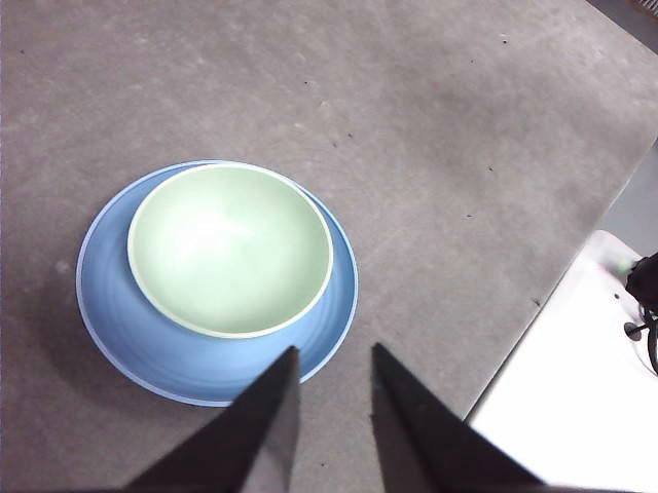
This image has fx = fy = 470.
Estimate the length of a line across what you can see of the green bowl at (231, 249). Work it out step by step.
Real size ≈ 14.6 cm
Edge pixels: (128, 250), (332, 250)
Size in the image = 332 − 128 = 204 px
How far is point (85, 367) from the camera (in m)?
0.313
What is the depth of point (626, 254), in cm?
52.0
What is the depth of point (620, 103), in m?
0.681
